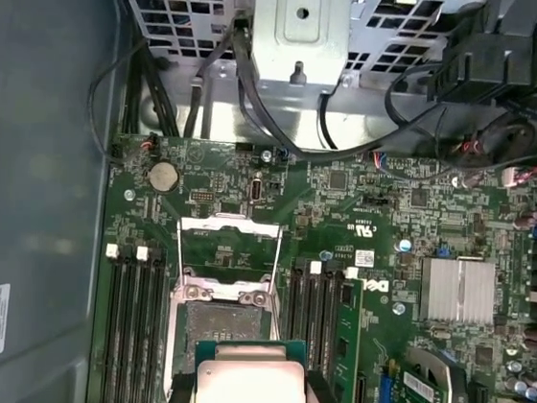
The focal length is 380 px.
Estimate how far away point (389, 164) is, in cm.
26.8
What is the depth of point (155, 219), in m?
0.269
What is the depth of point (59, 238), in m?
0.210
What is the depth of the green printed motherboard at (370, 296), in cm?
26.4
